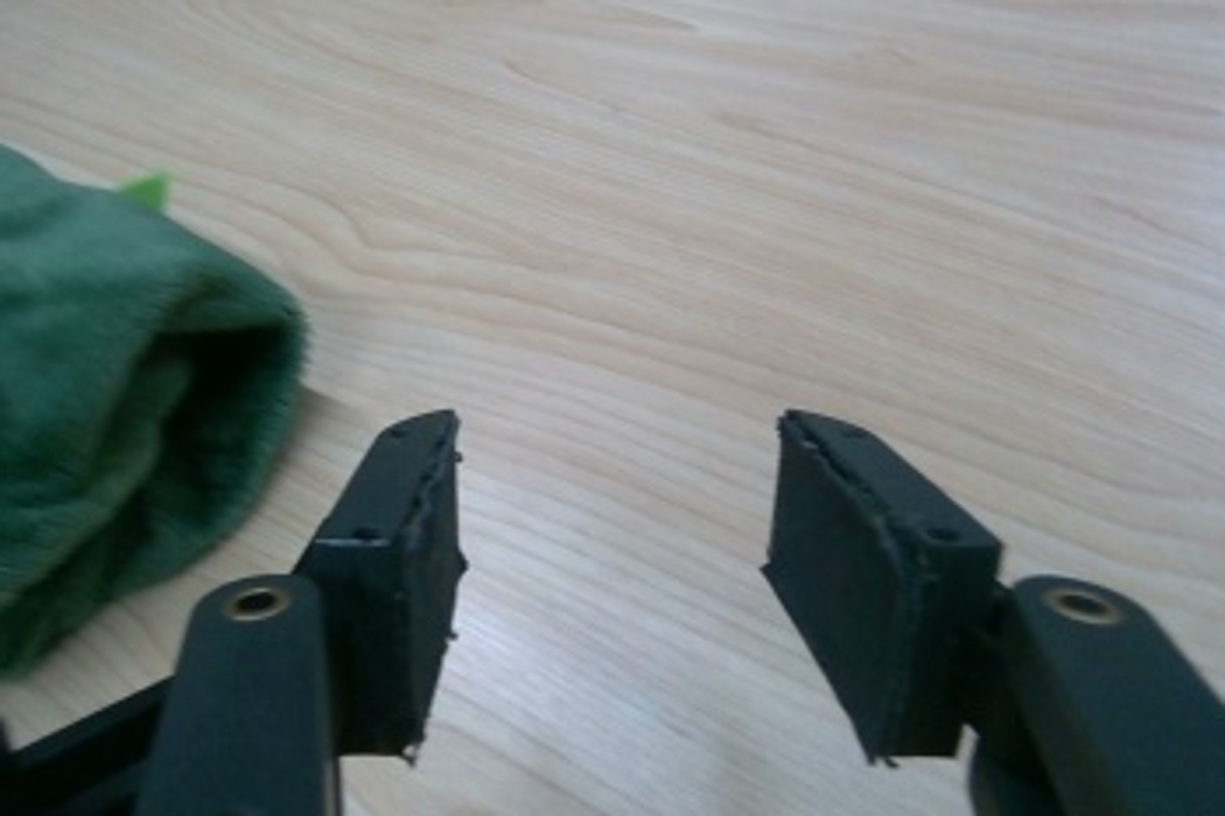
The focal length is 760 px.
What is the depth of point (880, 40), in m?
0.278
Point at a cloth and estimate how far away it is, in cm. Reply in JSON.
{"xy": [61, 351], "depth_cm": 14.6}
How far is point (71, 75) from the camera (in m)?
0.333
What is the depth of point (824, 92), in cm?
26.2
